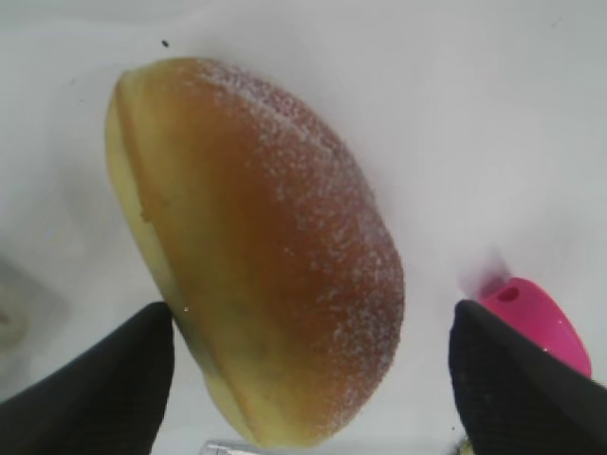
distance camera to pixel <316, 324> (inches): 4.1
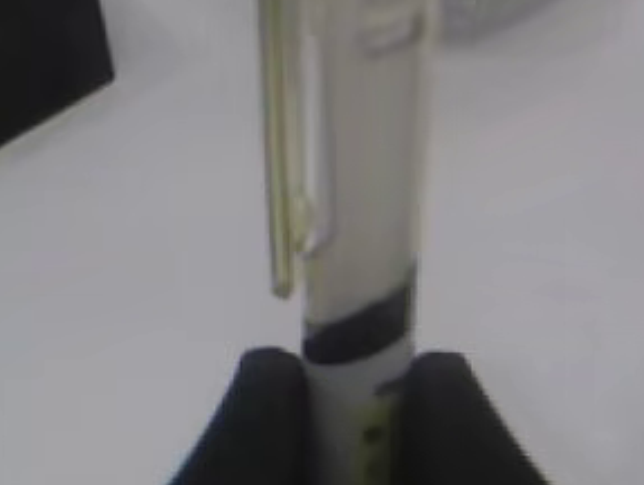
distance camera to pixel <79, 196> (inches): 16.5
